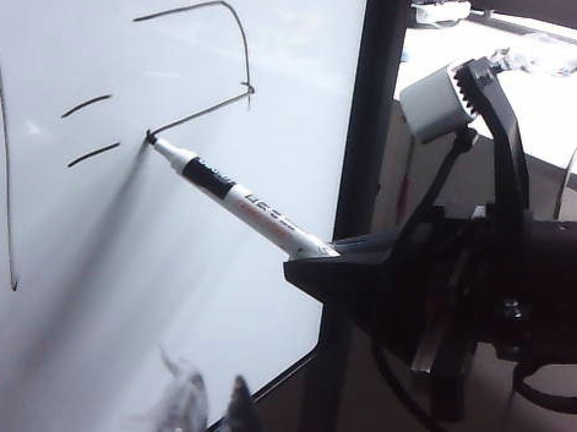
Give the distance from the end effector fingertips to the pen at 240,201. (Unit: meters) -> 0.205 m
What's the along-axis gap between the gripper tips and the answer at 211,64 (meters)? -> 0.253 m
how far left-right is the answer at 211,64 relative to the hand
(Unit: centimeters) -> 2.7 cm to the left
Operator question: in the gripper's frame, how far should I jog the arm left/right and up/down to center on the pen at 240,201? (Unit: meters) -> 0.008 m to the left, then 0.078 m down
